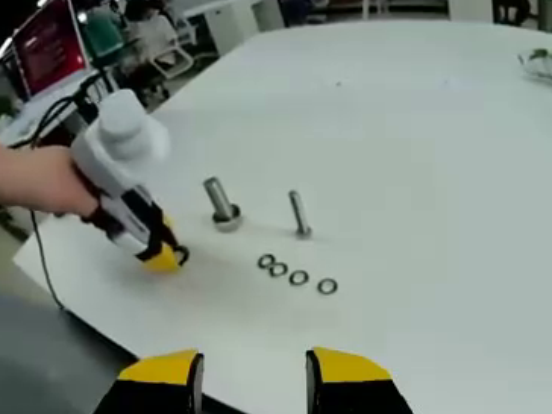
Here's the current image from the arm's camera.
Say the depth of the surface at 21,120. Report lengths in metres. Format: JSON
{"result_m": 0.641}

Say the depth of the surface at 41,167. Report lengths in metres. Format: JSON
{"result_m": 0.217}

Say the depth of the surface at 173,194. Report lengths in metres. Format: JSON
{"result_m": 0.467}

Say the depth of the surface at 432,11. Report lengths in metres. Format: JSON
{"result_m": 3.414}

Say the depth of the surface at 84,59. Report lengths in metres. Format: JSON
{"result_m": 0.601}

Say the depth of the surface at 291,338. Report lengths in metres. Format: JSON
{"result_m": 0.262}

